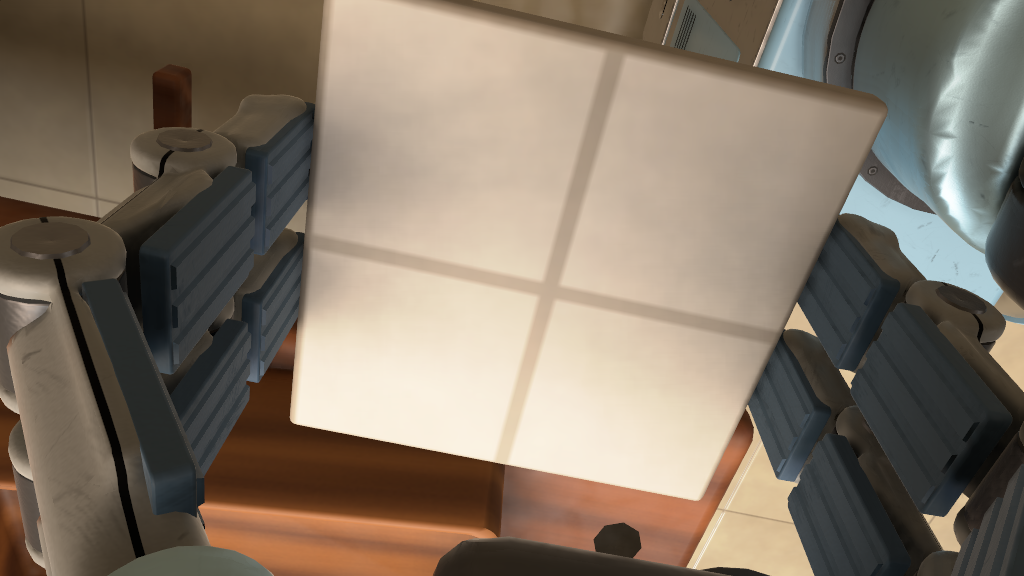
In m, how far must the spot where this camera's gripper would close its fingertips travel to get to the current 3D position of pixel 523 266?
0.007

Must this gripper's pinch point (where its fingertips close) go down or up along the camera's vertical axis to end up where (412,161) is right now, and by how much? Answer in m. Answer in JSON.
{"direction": "up", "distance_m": 0.023}

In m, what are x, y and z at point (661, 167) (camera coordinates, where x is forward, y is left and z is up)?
(0.138, -0.027, 0.022)

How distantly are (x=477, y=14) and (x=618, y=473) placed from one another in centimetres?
10.7

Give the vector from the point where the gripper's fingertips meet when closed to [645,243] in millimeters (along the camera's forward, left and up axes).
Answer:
(-3, -18, 8)

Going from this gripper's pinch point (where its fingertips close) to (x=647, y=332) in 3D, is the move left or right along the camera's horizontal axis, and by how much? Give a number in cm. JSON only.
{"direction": "right", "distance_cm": 2.1}

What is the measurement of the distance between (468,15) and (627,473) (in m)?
0.108

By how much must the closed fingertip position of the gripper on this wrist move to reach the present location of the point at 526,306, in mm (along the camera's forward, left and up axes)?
(5, 5, -4)

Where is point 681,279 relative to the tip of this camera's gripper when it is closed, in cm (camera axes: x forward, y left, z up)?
(0.0, -2.6, 0.1)

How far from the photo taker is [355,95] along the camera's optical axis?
134mm

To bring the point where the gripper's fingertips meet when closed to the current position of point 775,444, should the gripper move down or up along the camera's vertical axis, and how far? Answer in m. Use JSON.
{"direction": "down", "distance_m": 0.032}

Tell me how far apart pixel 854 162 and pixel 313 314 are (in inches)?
4.31

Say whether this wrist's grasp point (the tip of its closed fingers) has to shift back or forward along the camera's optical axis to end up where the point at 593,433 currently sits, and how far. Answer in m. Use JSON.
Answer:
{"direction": "forward", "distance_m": 0.021}

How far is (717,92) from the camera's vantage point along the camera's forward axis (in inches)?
5.15

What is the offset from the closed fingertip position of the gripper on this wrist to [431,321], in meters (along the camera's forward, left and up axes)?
(0.008, 0.025, -0.008)

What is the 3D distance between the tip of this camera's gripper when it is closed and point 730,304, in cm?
3.7

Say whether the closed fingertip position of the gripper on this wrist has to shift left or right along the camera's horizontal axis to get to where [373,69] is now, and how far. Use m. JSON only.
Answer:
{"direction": "left", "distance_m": 0.032}

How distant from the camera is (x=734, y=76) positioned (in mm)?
129

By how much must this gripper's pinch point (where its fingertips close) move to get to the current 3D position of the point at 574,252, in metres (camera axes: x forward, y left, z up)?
(-0.002, -0.005, 0.006)

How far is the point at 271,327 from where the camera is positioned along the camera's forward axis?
0.461 feet
